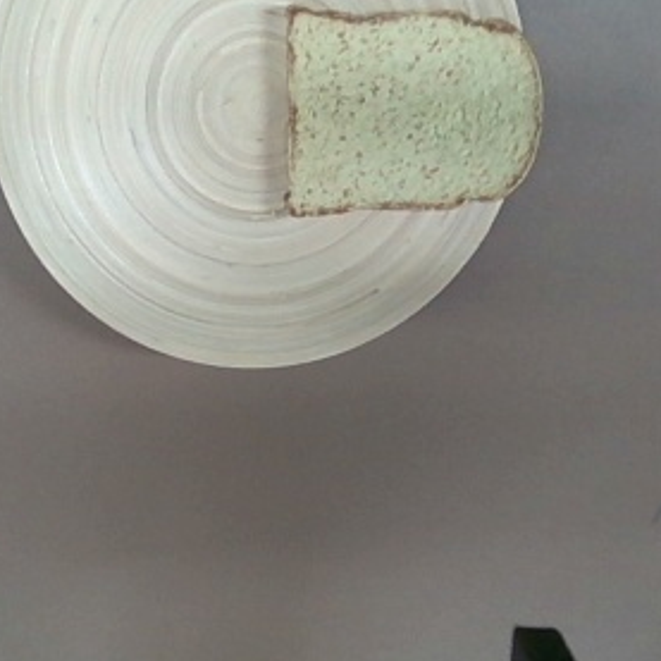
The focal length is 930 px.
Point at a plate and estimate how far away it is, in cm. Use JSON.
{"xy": [137, 70], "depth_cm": 50.8}
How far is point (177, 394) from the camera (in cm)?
58.9
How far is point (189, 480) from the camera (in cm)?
60.9
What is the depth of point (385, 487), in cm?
64.6
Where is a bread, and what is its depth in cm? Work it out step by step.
Pixel: (414, 106)
Endpoints: (291, 112), (541, 115)
Apparent size = √((541 − 291)² + (115 − 112)²) = 250 px
Real size ≈ 14.0 cm
Depth = focal length × real size ÷ apparent size = 930 × 14.0 ÷ 250 = 52.1 cm
